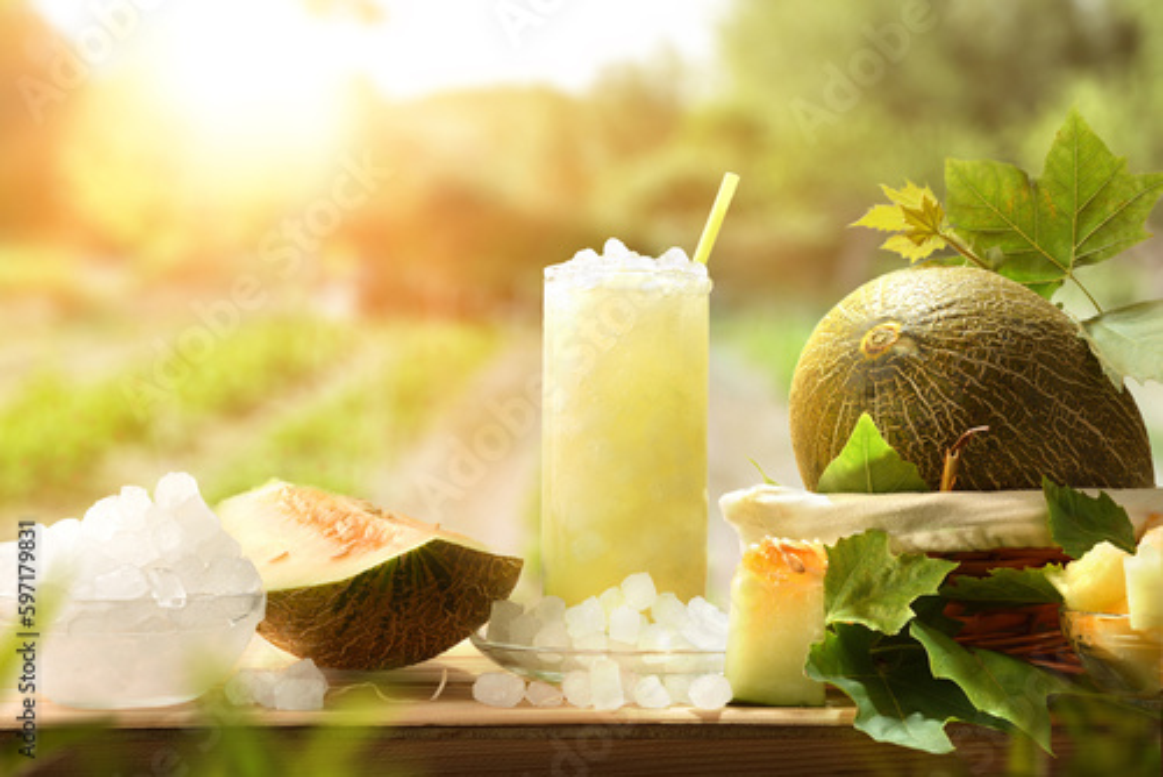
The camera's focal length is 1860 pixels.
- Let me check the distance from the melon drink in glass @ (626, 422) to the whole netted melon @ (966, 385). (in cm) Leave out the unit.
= 15
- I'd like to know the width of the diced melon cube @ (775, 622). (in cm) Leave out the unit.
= 4
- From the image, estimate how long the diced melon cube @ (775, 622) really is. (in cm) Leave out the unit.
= 6
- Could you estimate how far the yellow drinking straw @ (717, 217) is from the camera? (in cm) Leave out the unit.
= 84
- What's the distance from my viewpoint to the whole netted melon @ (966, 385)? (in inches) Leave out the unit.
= 31
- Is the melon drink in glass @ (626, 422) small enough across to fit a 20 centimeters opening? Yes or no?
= Yes.
